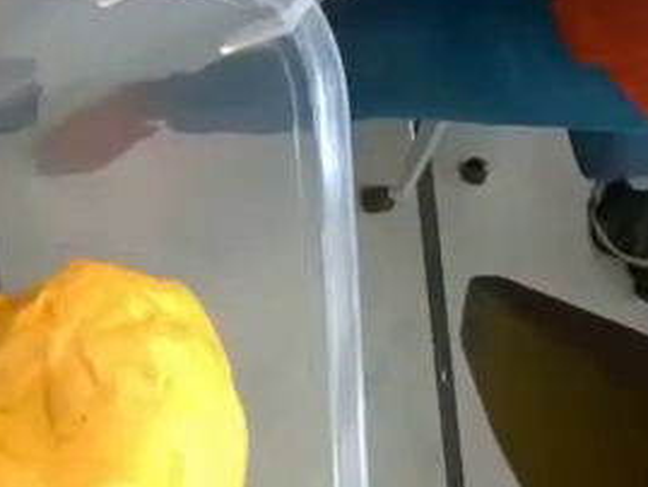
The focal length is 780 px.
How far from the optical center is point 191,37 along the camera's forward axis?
0.588ft

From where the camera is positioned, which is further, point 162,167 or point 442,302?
point 442,302

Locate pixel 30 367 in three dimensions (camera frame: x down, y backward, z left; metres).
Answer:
(0.022, -0.131, 0.051)

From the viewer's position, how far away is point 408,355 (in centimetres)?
162.2

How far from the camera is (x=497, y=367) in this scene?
10.8 cm

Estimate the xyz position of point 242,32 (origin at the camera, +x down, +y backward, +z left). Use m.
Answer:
(-0.047, -0.172, 0.018)

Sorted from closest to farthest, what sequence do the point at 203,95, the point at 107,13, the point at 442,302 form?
the point at 107,13
the point at 203,95
the point at 442,302

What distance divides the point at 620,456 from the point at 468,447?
1744 millimetres

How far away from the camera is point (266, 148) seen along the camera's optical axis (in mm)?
184

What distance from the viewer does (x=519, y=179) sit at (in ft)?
6.019

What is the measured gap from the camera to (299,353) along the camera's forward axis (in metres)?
0.186

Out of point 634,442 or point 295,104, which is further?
point 295,104

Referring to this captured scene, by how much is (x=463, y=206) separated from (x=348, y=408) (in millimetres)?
1530

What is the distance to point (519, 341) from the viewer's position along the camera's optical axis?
102 mm

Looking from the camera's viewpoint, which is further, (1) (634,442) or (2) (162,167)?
(2) (162,167)

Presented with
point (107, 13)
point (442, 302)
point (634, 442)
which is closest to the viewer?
point (634, 442)

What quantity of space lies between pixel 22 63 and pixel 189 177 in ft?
0.181

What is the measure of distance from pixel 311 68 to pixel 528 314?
0.090 m

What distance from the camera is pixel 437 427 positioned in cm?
169.6

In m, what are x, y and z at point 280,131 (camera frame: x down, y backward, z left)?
(-0.026, -0.181, 0.010)

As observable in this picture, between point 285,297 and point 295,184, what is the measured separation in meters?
0.027

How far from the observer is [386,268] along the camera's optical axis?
156.9cm

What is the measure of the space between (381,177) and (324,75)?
4.545 feet
